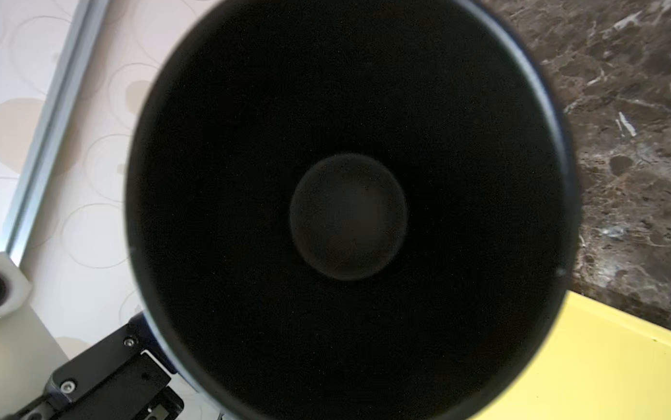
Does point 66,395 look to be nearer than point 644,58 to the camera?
Yes

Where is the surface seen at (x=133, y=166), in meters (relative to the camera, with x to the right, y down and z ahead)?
(-0.039, -0.008, 0.063)

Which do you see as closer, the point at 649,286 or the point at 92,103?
the point at 649,286

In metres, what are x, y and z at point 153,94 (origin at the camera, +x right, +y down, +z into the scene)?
(-0.035, -0.020, 0.064)

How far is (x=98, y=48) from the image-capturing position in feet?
1.66

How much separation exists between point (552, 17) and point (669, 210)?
9.40 inches

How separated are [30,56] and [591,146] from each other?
0.70 meters

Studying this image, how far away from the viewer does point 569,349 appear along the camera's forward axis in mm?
261

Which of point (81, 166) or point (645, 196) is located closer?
point (645, 196)

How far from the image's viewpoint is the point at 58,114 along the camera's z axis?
18.83 inches

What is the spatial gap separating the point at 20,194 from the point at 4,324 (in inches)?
15.72

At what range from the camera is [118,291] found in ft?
1.87

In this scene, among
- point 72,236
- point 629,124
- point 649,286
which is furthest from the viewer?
point 72,236

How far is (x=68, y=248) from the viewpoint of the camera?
52.4 centimetres

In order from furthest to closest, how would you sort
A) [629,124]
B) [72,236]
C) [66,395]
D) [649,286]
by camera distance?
[72,236] → [629,124] → [649,286] → [66,395]

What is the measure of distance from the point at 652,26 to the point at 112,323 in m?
0.81

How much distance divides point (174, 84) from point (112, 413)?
0.675 feet

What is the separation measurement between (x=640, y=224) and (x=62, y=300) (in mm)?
754

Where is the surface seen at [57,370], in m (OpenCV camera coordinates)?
(-0.154, 0.084, 0.177)

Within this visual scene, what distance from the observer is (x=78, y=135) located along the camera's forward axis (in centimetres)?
50.9

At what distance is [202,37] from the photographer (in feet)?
0.21

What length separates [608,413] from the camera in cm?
23.1

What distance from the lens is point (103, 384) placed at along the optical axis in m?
0.19
